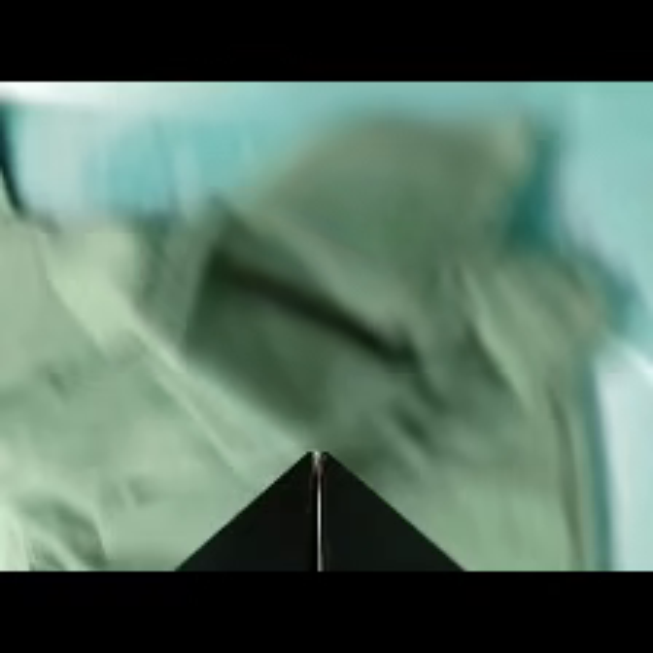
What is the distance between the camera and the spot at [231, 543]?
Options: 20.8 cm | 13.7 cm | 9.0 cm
13.7 cm
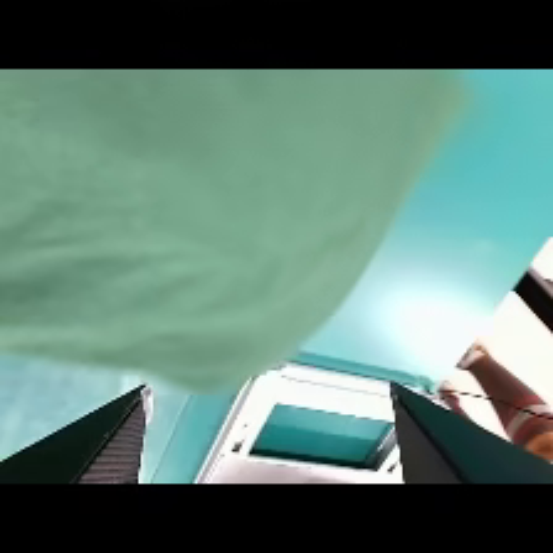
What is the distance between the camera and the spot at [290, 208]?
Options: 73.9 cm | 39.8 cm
39.8 cm
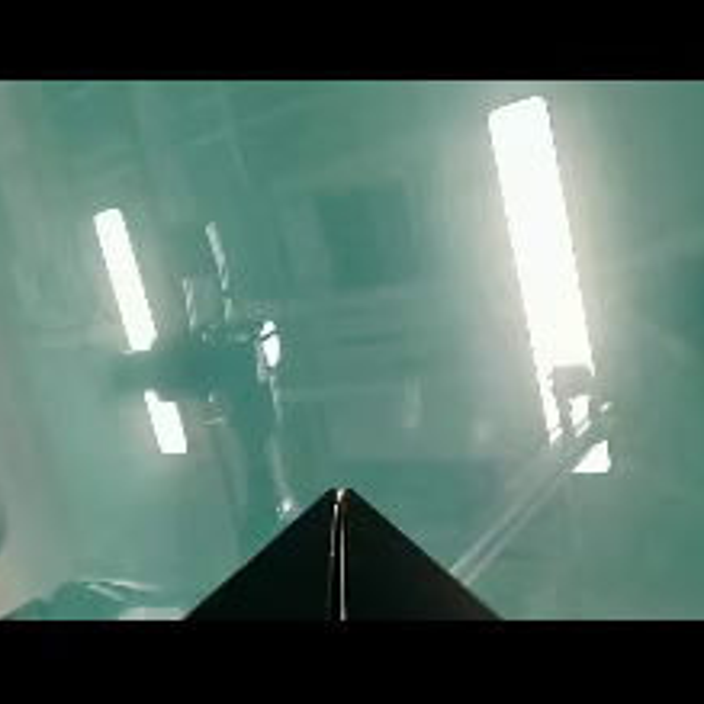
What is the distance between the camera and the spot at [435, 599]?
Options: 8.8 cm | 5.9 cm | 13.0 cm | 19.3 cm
13.0 cm
